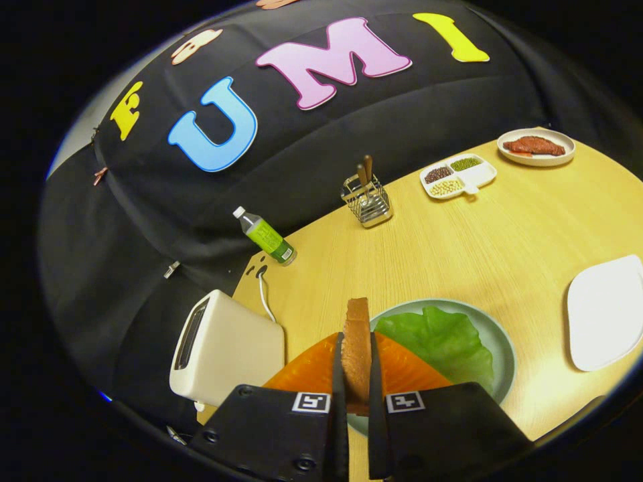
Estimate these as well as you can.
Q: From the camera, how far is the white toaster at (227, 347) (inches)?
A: Around 9.1 inches
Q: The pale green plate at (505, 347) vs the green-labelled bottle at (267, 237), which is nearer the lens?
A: The pale green plate
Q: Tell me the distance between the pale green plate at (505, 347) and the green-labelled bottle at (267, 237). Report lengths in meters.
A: Around 0.546 meters
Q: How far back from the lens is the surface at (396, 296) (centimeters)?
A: Around 28.7 centimeters
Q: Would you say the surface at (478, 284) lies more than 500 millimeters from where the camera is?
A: No
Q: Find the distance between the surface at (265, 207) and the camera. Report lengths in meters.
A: Around 0.734 meters
